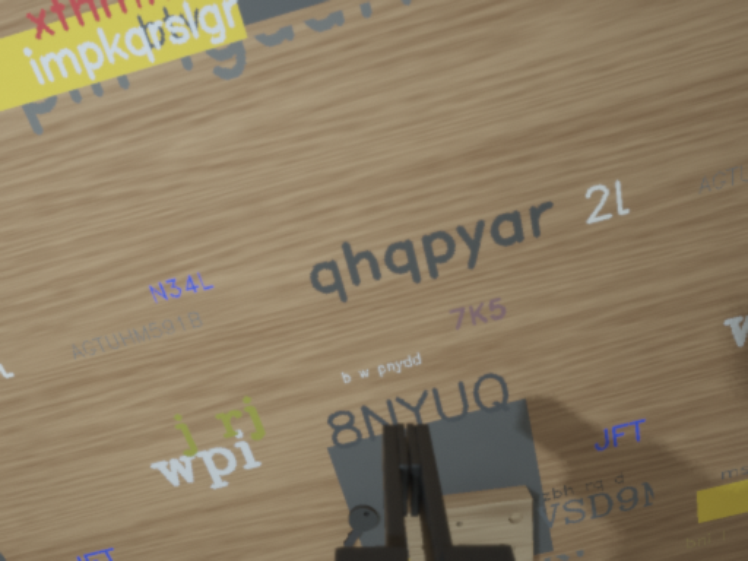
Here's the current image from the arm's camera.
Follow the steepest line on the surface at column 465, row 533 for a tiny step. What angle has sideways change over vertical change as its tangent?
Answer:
approximately 89 degrees
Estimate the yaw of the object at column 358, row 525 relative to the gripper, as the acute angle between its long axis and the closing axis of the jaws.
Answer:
approximately 54 degrees
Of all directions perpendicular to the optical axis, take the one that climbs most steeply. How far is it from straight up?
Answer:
approximately 74 degrees
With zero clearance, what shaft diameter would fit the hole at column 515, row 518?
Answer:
approximately 1 cm
